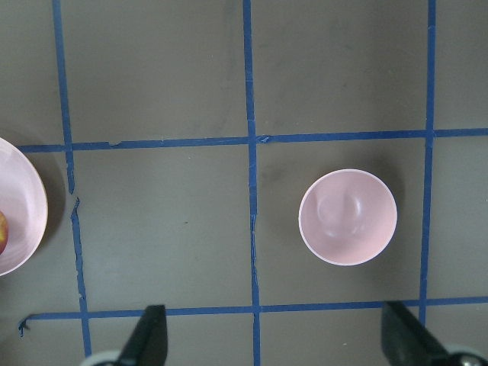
Side of the bowl at [347, 216] with respect to the end effector: left or right?
Confirmed: right.
Is the gripper going to be short of the bowl at [347, 216] even after moving 150 mm in the direction it points? Write 1 for yes and 0 for no.
1
